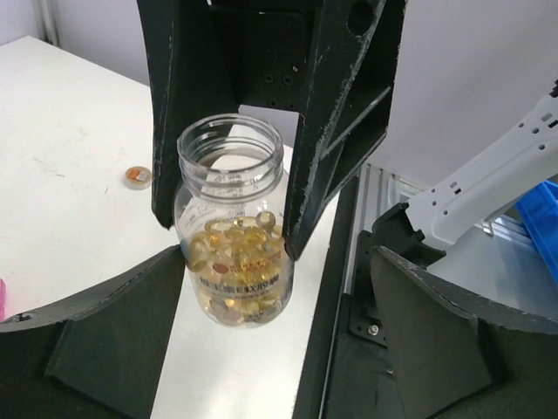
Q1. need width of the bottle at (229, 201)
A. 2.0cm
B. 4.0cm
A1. B. 4.0cm

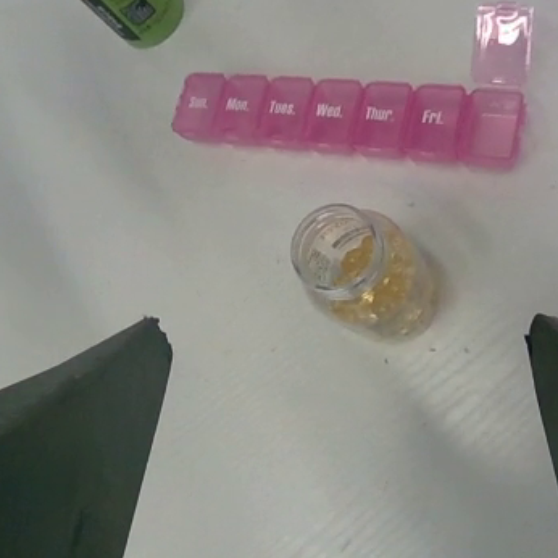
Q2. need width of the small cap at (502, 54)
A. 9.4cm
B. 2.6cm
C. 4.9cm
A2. B. 2.6cm

